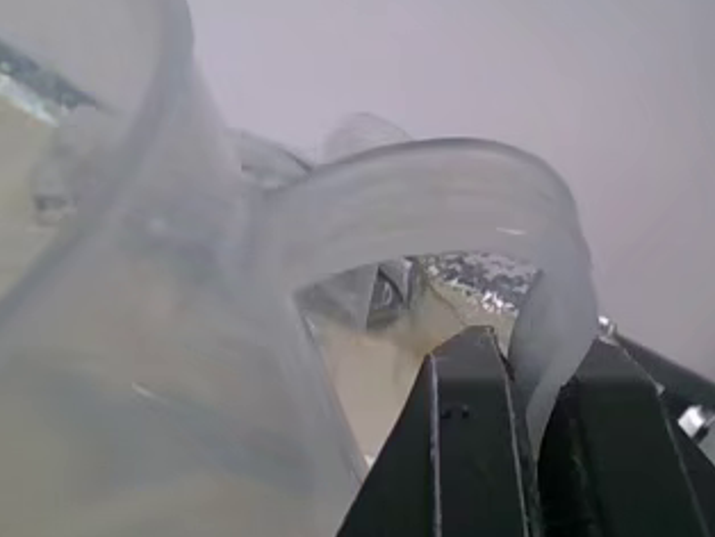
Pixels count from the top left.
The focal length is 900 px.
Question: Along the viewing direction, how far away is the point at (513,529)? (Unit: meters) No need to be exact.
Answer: Looks like 0.06 meters.

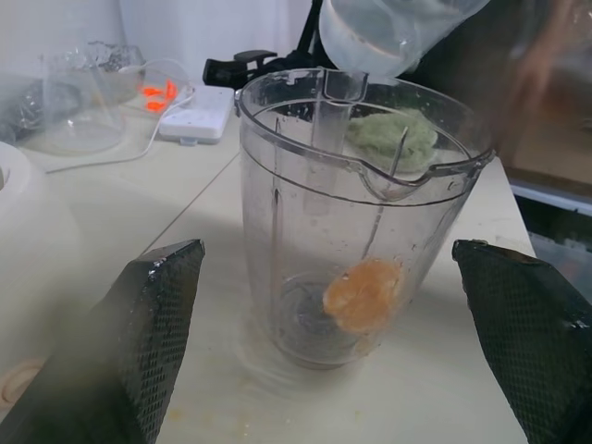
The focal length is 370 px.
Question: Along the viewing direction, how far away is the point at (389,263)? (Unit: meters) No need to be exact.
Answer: Looks like 0.17 meters.

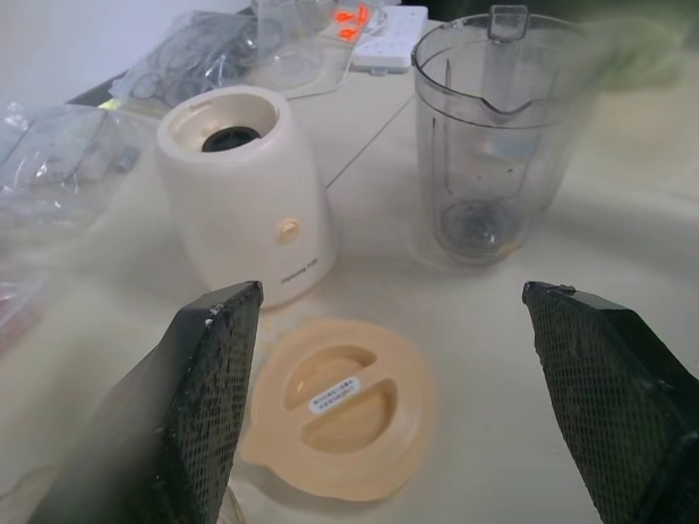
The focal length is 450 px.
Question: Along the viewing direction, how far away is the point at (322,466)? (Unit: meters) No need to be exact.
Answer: Looks like 0.27 meters.

